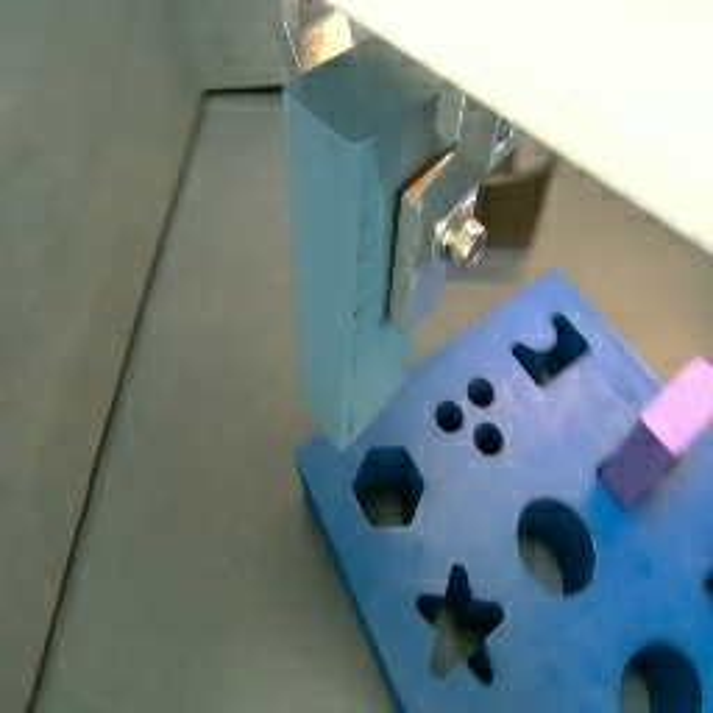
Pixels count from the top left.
Question: Give me the difference in range between pixel <711, 327> and pixel <527, 62>, the first being farther. Report lengths in m.
Answer: 0.307 m

Question: So is pixel <59, 680> further from the camera than 0.12 m, would you say? (yes/no)
Answer: yes

Question: Guess how far the hexagon cutout located at <385, 488> is from the lens. Report lengths in m.
Answer: 0.307 m

Question: Guess how far pixel <62, 193> is from the lens. Report lengths in m.
Answer: 0.370 m

Question: Pixel <463, 569> vs pixel <382, 226>: how much deeper into the scene is the first in m?
Answer: 0.125 m

